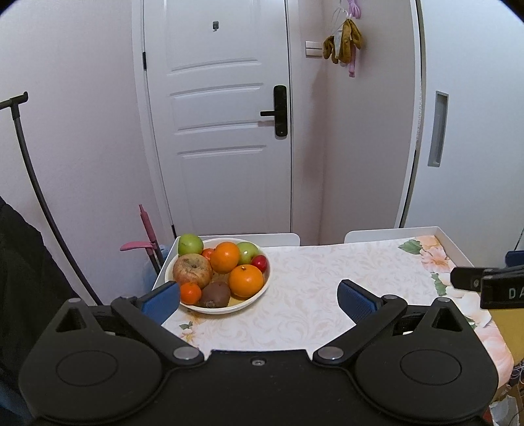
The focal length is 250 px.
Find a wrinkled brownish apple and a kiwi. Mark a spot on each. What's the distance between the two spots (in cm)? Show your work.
Wrinkled brownish apple: pixel (192, 268), depth ≈ 39.5 cm
Kiwi: pixel (217, 293), depth ≈ 37.3 cm
Gap across the image ≈ 5.9 cm
Depth gap = 39.5 − 37.3 = 2.2 cm
Straight-line distance = √(gap across the image² + depth gap²) = √(5.9² + 2.2²) = 6.3 cm
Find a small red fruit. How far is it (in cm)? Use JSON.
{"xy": [259, 261], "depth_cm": 44.1}
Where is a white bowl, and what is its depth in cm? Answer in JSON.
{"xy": [235, 305], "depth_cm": 36.3}
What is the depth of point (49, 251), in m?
0.546
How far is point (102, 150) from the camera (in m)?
0.839
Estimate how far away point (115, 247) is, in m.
0.953
